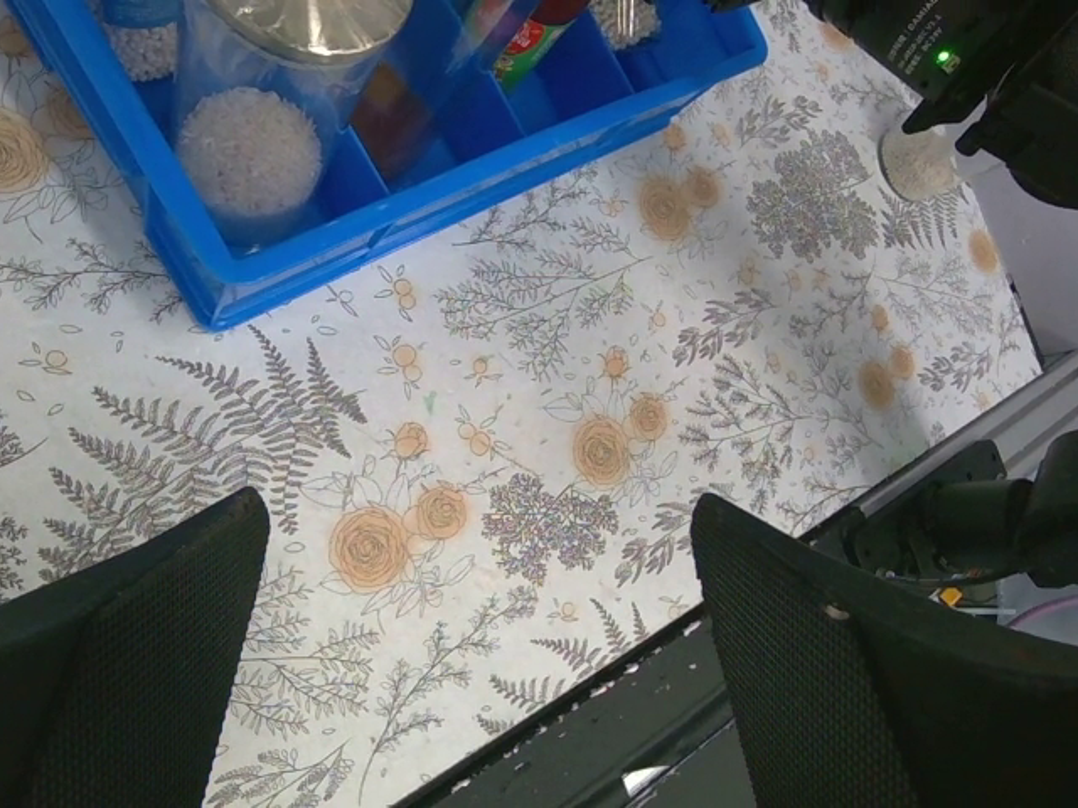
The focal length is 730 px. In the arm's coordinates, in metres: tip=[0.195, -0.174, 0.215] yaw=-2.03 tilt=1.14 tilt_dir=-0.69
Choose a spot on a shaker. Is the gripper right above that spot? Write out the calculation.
Shaker: at (277, 63)
Where the gripper would land: (285, 540)
Gap right in the image ≈ -0.040 m
Gap up in the image ≈ 0.130 m
Image right, in the arm's axes = (cos(yaw), sin(yaw)) = (cos(-2.03), sin(-2.03)) = (-0.443, -0.896)
Image up, in the arm's axes = (-sin(yaw), cos(yaw)) = (0.896, -0.443)
Move = gap right × image right + gap up × image up = -0.040 × (-0.443, -0.896) + 0.130 × (0.896, -0.443) = (0.134, -0.022) m
New position = tip + move = (0.195, -0.174) + (0.134, -0.022) = (0.329, -0.196) m
Length of the move = √(0.134² + (-0.022)²) = 0.136 m
Lined up (within 0.02 m)? 0.136 ≥ 0.02, so no
